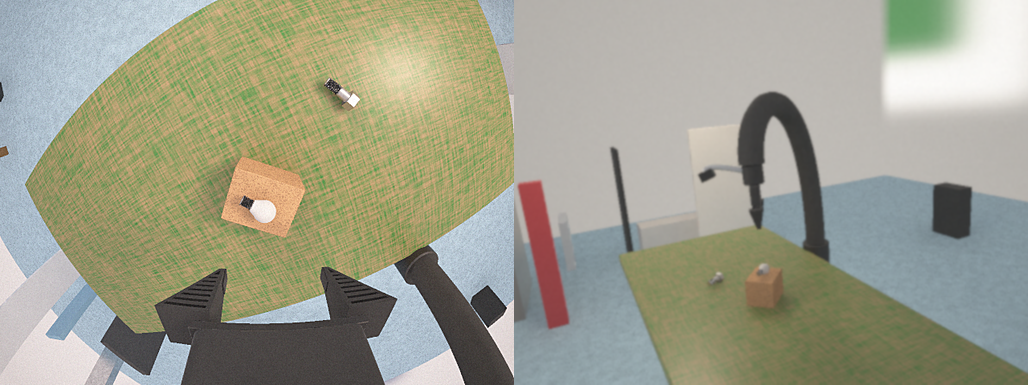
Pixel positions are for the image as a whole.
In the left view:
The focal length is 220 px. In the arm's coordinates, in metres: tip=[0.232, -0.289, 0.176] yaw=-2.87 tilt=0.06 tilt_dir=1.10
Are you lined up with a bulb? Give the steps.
Bulb: at (259, 208)
Where the gripper would land: (273, 211)
Gap right in the picture ≈ -0.015 m
Gap up in the picture ≈ 0.004 m
Picture right, in the arm's axes = (cos(yaw), sin(yaw)) = (cos(-2.87), sin(-2.87)) = (-0.963, -0.268)
Picture up, in the arm's axes = (-sin(yaw), cos(yaw)) = (0.268, -0.963)
Move = gap right × picture right + gap up × picture up = -0.015 × (-0.963, -0.268) + 0.004 × (0.268, -0.963) = (0.016, 0.000) m
Target = tip + move = (0.232, -0.289) + (0.016, 0.000) = (0.248, -0.289) m
Length of the move = √(0.016² + 0.000²) = 0.016 m
Lined up (within 0.02 m)? 0.016 < 0.02, so yes
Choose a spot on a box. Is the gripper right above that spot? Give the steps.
Box: at (263, 188)
Where the gripper would land: (273, 211)
Gap right in the picture ≈ -0.012 m
Gap up in the picture ≈ 0.021 m
Picture right, in the arm's axes = (cos(yaw), sin(yaw)) = (cos(-2.87), sin(-2.87)) = (-0.963, -0.268)
Picture up, in the arm's axes = (-sin(yaw), cos(yaw)) = (0.268, -0.963)
Move = gap right × picture right + gap up × picture up = -0.012 × (-0.963, -0.268) + 0.021 × (0.268, -0.963) = (0.017, -0.017) m
Target = tip + move = (0.232, -0.289) + (0.017, -0.017) = (0.249, -0.306) m
Length of the move = √(0.017² + (-0.017)²) = 0.024 m
Lined up (within 0.02 m)? 0.024 ≥ 0.02, so no
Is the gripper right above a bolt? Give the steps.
Bolt: at (343, 94)
Where the gripper would land: (273, 211)
Gap right in the picture ≈ 0.093 m
Gap up in the picture ≈ 0.137 m
Picture right, in the arm's axes = (cos(yaw), sin(yaw)) = (cos(-2.87), sin(-2.87)) = (-0.963, -0.268)
Picture up, in the arm's axes = (-sin(yaw), cos(yaw)) = (0.268, -0.963)
Move = gap right × picture right + gap up × picture up = 0.093 × (-0.963, -0.268) + 0.137 × (0.268, -0.963) = (-0.053, -0.157) m
Target = tip + move = (0.232, -0.289) + (-0.053, -0.157) = (0.179, -0.446) m
Length of the move = √((-0.053)² + (-0.157)²) = 0.166 m
Lined up (within 0.02 m)? 0.166 ≥ 0.02, so no
